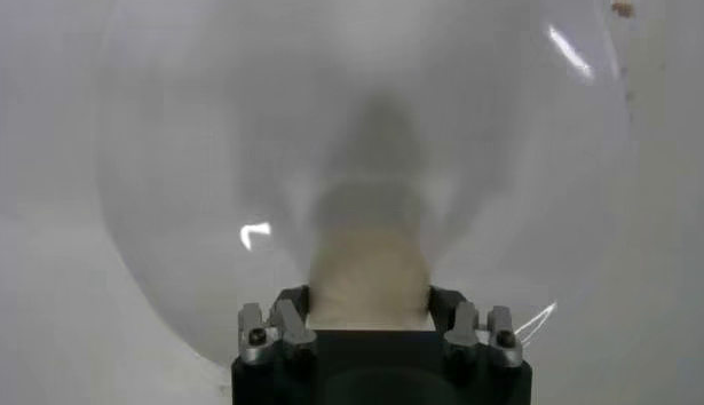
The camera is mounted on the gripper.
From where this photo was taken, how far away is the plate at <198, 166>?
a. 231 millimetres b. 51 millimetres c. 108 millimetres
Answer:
a.
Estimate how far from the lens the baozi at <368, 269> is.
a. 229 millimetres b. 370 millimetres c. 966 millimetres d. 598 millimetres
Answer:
a.
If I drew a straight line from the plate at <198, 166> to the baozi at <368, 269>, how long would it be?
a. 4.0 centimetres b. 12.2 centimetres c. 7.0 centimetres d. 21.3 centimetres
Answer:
b.
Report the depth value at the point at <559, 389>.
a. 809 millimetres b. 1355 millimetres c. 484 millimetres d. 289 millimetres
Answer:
d.
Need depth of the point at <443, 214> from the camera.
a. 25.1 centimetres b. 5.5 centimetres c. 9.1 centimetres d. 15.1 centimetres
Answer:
a.
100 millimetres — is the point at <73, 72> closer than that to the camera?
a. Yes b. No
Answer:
b.
